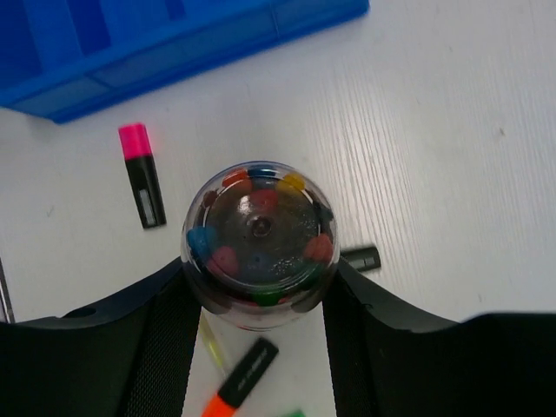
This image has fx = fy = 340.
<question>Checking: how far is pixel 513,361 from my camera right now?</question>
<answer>Roughly 3.4 centimetres.</answer>
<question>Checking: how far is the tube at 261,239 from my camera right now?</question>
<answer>Roughly 9.0 centimetres.</answer>
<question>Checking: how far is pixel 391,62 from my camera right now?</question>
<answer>Roughly 31.3 centimetres.</answer>
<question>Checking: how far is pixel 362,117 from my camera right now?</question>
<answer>Roughly 31.9 centimetres.</answer>
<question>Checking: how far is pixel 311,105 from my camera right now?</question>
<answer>Roughly 32.4 centimetres.</answer>
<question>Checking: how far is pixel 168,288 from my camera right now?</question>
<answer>Roughly 9.7 centimetres.</answer>
